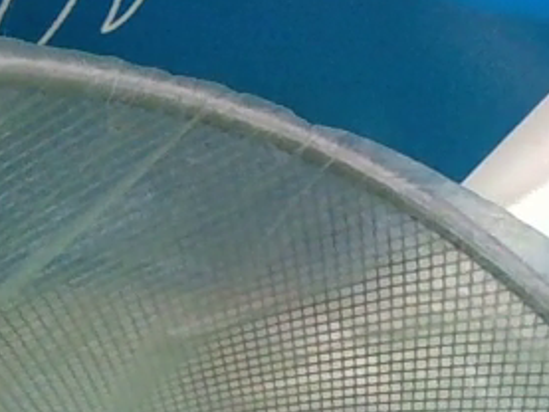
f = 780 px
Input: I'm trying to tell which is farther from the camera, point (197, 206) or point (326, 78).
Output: Point (326, 78)
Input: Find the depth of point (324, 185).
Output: 0.177 metres
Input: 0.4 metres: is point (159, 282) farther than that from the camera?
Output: No
